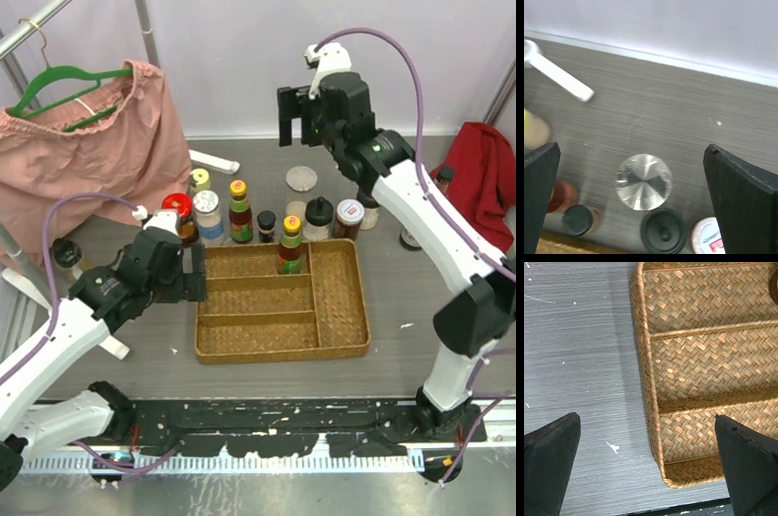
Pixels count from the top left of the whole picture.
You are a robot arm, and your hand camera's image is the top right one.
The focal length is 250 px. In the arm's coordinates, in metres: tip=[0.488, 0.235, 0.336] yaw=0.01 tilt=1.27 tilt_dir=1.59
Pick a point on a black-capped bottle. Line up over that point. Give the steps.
Black-capped bottle: at (664, 230)
Where the gripper would land: (635, 186)
Gap right in the picture ~ 0.035 m
Gap up in the picture ~ -0.050 m
Picture right, in the arm's axes = (cos(yaw), sin(yaw)) = (cos(0.01), sin(0.01)) = (1.000, 0.010)
Picture up, in the arm's axes = (-sin(yaw), cos(yaw)) = (-0.010, 1.000)
Move = gap right * picture right + gap up * picture up = 0.035 * (1.000, 0.010) + (-0.050) * (-0.010, 1.000) = (0.036, -0.050) m
New position = tip + move = (0.488, 0.235) + (0.036, -0.050) = (0.524, 0.185) m
Length of the move = sqrt(0.036**2 + (-0.050)**2) = 0.062 m
Lined up to begin with (within 0.02 m)? 0.062 >= 0.02, so no
